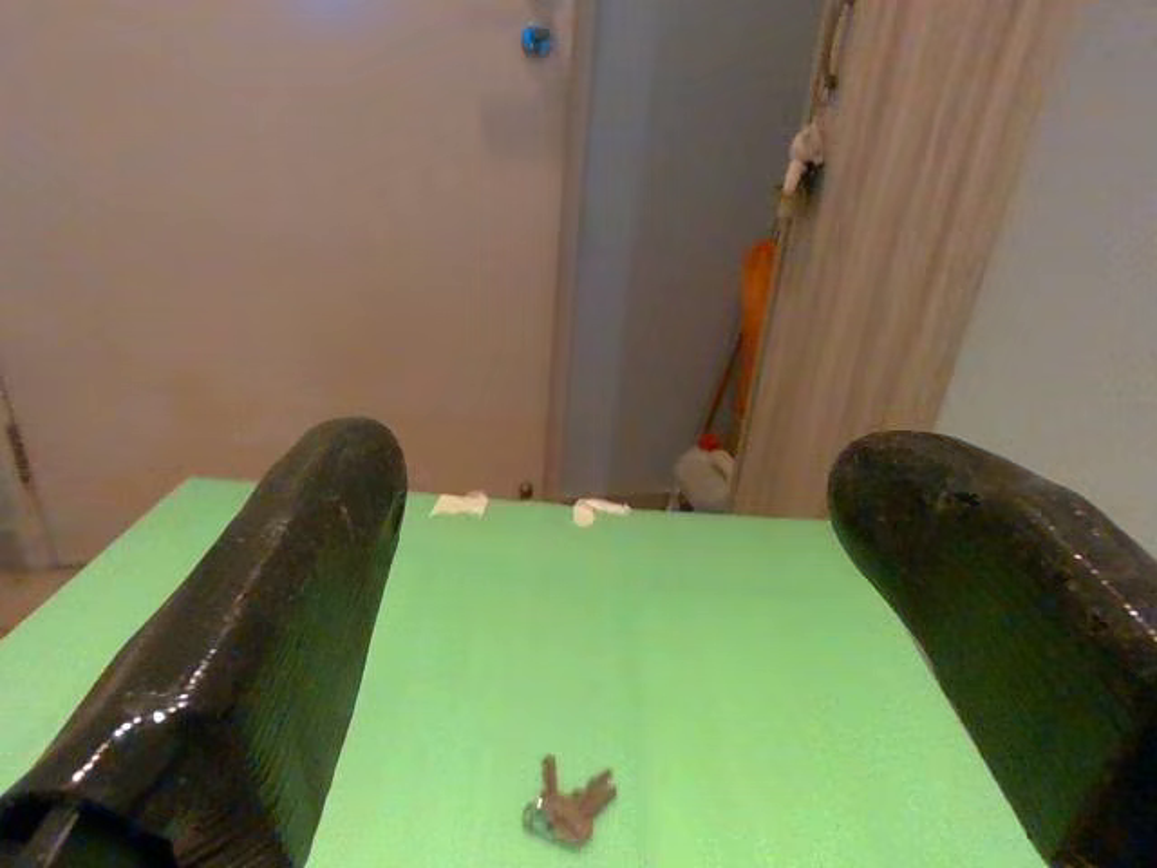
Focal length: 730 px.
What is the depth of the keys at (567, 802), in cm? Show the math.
Real span ~ 3.2 cm
Edges: (538, 791), (601, 815)
Apparent span = sqrt((601 - 538)**2 + (815 - 791)**2) = 67 px
Distance from the camera = focal length * real span / apparent span = 730 * 3.2 / 67 = 34.9 cm
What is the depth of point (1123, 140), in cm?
36.1
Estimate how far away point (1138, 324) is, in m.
0.352
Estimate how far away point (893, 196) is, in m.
0.700
